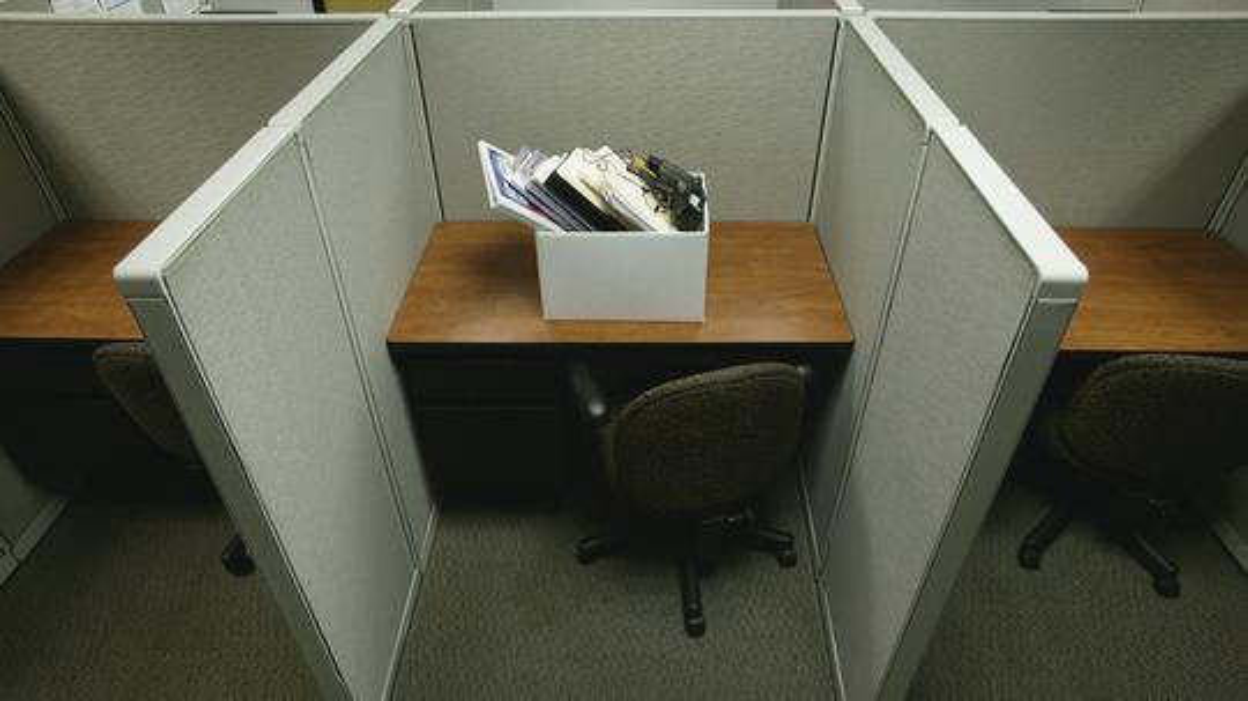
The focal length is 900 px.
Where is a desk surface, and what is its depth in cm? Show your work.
Pixel: (509, 292)
Edges: (407, 292), (833, 292)
Apparent size = 833 - 407 = 426 px
Real size ~ 115.9 cm
Depth = focal length * real size / apparent size = 900 * 115.9 / 426 = 244.9 cm
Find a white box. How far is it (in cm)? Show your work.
Pixel: (625, 274)
Edges: (539, 276), (706, 274)
Apparent size = sqrt((706 - 539)**2 + (276 - 274)**2) = 167 px
Real size ~ 41.2 cm
Depth = focal length * real size / apparent size = 900 * 41.2 / 167 = 222.0 cm
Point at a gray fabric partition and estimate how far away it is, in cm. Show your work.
Pixel: (375, 225)
Edges: (361, 40), (412, 549)
Apparent size = sqrt((412 - 361)**2 + (549 - 40)**2) = 512 px
Real size ~ 124.6 cm
Depth = focal length * real size / apparent size = 900 * 124.6 / 512 = 219.0 cm
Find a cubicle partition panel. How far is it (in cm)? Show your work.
Pixel: (865, 223)
Edges: (819, 551), (879, 33)
Apparent size = sqrt((879 - 819)**2 + (551 - 33)**2) = 521 px
Real size ~ 125.8 cm
Depth = focal length * real size / apparent size = 900 * 125.8 / 521 = 217.3 cm
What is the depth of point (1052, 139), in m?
2.531
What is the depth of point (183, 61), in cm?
245.9
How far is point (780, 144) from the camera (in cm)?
258.5
